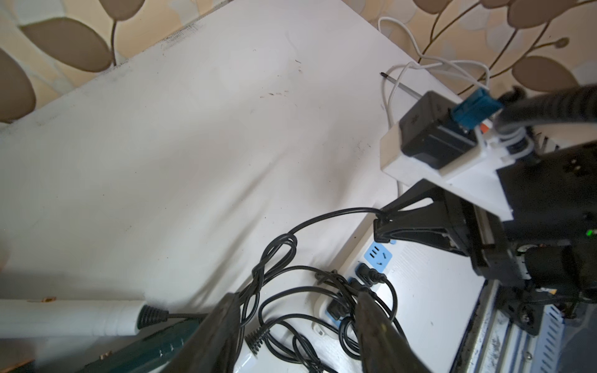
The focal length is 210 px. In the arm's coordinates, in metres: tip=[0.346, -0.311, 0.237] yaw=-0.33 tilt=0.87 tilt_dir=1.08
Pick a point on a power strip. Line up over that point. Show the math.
Power strip: pixel (370, 253)
Spot straight below the gripper: (269, 285)
Offset right in the image ≈ 0.142 m
Offset up in the image ≈ 0.039 m
Image right, in the arm's axes = (cos(yaw), sin(yaw)) = (cos(-0.33), sin(-0.33)) = (0.946, -0.324)
Image up, in the arm's axes = (-sin(yaw), cos(yaw)) = (0.324, 0.946)
Move = offset right * image right + offset up * image up = 0.142 * (0.946, -0.324) + 0.039 * (0.324, 0.946) = (0.147, -0.009) m
Goal = tip + move = (0.346, -0.311) + (0.147, -0.009) = (0.493, -0.320) m
Distance to move = sqrt(0.147^2 + (-0.009)^2) = 0.147 m
Lined up already (within 0.02 m)? 0.147 >= 0.02, so no
